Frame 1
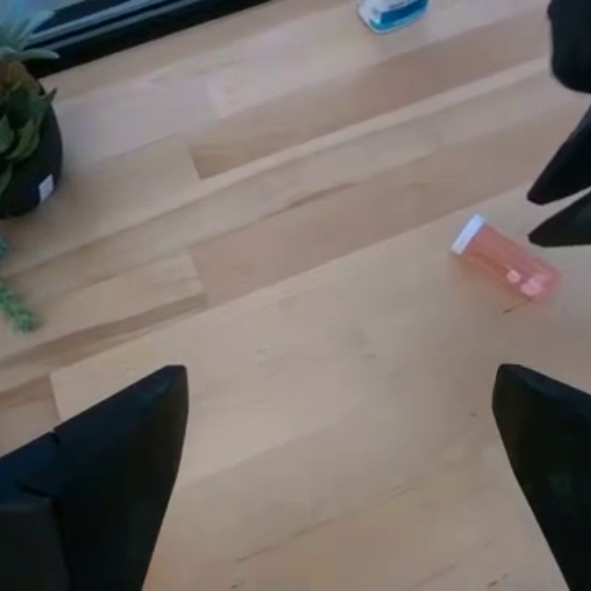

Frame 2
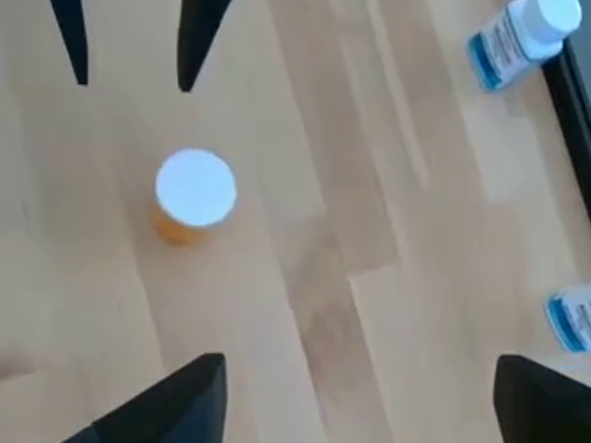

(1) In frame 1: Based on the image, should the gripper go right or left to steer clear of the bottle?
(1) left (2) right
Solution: 1
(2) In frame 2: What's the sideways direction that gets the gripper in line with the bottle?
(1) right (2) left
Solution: 2
